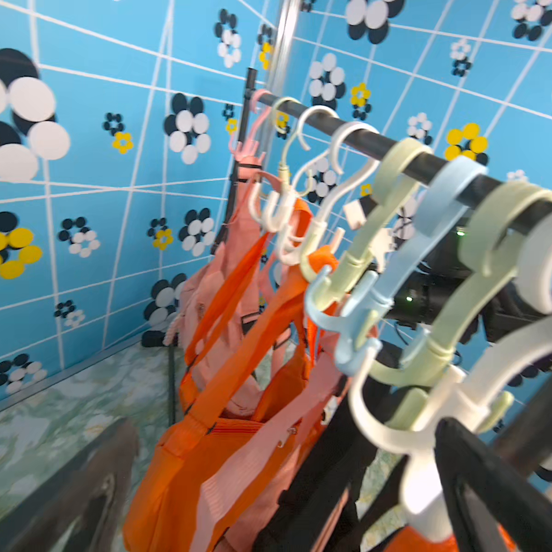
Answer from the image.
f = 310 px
Q: How far ahead of the fingertips is the orange bag at pixel <198, 443>, measured along the gripper's pointing direction? Roughly is fine.
A: around 0.14 metres
Q: Looking through the wrist camera, do I go up or down to face the orange bag at pixel <198, 443> head-on?
A: down
Q: Measure the sideways offset of the orange bag at pixel <198, 443> from the jaws. Roughly is fine.
A: left 0.08 metres
